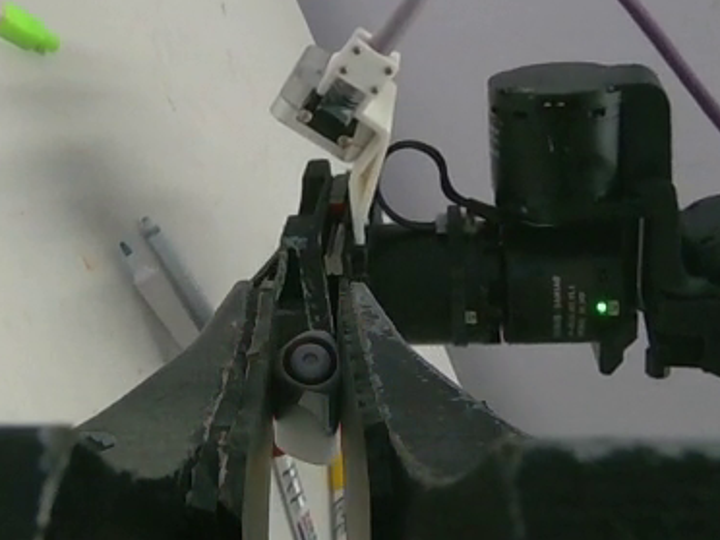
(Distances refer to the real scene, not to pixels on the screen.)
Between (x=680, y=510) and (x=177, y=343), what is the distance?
376 millimetres

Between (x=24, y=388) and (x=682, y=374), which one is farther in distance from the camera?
(x=682, y=374)

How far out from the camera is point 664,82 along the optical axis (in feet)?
2.18

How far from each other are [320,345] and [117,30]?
37.9cm

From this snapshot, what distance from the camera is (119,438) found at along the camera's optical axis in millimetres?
73

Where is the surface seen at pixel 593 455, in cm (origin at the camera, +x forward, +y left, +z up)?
(3.5, -1.0, -0.8)

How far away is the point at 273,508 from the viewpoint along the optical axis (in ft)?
1.38

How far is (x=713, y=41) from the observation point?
64.2cm

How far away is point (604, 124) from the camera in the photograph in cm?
28.7

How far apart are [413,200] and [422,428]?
2.246 ft

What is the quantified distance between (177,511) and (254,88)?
1.817ft

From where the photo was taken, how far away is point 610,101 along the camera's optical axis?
0.934ft

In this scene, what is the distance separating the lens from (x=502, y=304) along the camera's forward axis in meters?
0.33

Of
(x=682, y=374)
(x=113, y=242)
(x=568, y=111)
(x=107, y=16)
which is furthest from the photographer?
(x=682, y=374)

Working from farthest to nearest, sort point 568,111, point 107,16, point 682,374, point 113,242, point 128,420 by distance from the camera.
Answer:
point 682,374, point 107,16, point 113,242, point 568,111, point 128,420

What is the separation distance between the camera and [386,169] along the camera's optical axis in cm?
76.0

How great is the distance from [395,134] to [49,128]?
0.44m

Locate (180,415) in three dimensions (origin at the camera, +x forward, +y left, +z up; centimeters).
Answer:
(8.2, 1.9, -1.6)

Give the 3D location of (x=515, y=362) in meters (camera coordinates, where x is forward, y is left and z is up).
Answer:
(0.772, -0.152, -0.090)

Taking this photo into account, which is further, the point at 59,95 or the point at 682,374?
the point at 682,374

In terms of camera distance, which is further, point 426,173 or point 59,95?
point 426,173

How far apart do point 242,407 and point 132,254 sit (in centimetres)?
31.3

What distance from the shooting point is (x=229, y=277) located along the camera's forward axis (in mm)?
456
